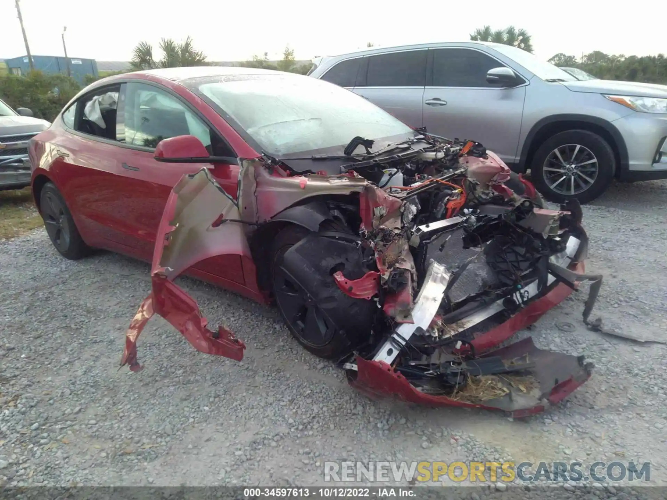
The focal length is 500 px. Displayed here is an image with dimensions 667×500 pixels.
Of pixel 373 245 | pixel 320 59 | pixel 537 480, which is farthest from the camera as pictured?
pixel 320 59

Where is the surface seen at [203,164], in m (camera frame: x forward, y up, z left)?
(3.16, 0.54, 0.83)

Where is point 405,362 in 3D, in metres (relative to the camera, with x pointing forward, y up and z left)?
(2.47, -0.56, -0.35)

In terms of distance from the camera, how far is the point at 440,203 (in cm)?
301

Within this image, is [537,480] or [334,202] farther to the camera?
[334,202]

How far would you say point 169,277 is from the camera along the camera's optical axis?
2.57 m

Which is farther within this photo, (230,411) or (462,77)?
(462,77)

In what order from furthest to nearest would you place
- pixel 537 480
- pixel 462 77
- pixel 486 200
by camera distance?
pixel 462 77, pixel 486 200, pixel 537 480

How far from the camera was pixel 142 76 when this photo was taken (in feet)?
12.5

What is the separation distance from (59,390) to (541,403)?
8.63 ft

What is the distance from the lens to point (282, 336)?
3275 mm

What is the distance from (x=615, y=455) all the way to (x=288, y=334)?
1.92 m

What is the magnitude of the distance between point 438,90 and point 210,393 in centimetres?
495

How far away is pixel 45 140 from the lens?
4.59m

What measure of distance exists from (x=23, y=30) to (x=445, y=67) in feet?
75.8

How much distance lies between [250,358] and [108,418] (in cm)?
83

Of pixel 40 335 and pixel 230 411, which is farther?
pixel 40 335

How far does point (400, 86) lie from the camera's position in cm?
666

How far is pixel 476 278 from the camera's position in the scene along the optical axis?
2.90 metres

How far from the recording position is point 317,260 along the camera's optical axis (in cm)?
255

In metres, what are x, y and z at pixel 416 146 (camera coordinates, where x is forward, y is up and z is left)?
(3.66, 0.76, -0.61)

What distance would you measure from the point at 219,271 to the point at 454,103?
408 cm

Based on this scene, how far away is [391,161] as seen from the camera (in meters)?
3.23
